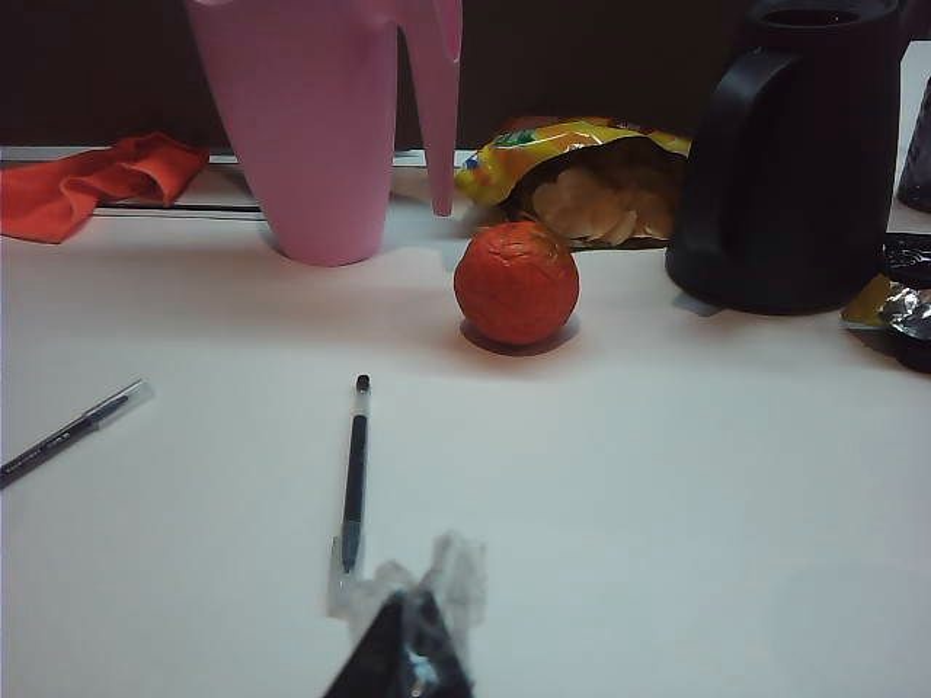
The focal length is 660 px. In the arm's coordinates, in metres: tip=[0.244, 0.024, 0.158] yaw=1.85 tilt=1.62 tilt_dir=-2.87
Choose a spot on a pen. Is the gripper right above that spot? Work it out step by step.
Pen: pixel (352, 471)
Spot straight below the gripper: below the picture
Error right in the picture ≈ -0.056 m
Error up in the picture ≈ 0.177 m
Picture right, in the arm's axes = (cos(yaw), sin(yaw)) = (cos(1.85), sin(1.85)) = (-0.276, 0.961)
Picture up, in the arm's axes = (-sin(yaw), cos(yaw)) = (-0.961, -0.276)
Move = error right × picture right + error up × picture up = -0.056 × (-0.276, 0.961) + 0.177 × (-0.961, -0.276) = (-0.155, -0.103) m
Goal = tip + move = (0.244, 0.024) + (-0.155, -0.103) = (0.089, -0.079) m
Length of the move = √((-0.155)² + (-0.103)²) = 0.186 m
Lined up (within 0.02 m)? 0.186 ≥ 0.02, so no
